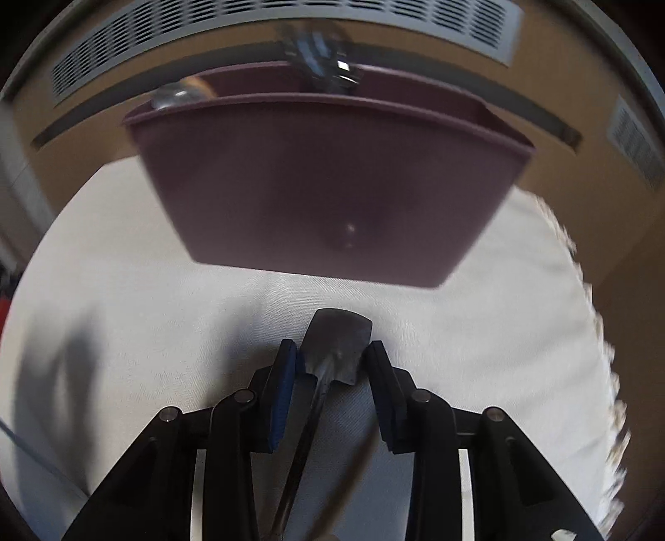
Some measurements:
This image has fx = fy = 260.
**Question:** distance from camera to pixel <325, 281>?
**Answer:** Roughly 15.4 cm from the viewpoint.

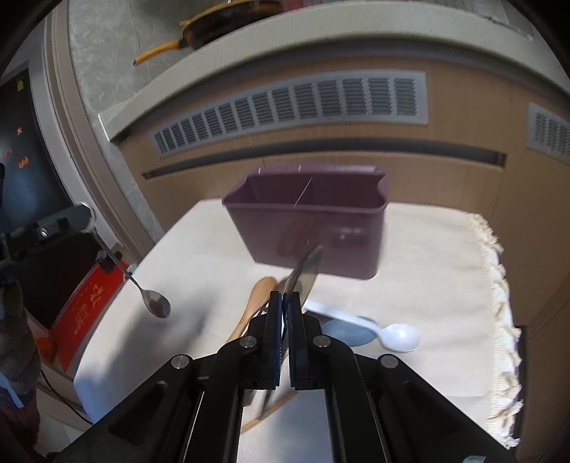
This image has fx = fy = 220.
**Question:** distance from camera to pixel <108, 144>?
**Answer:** Roughly 47.7 cm from the viewpoint.

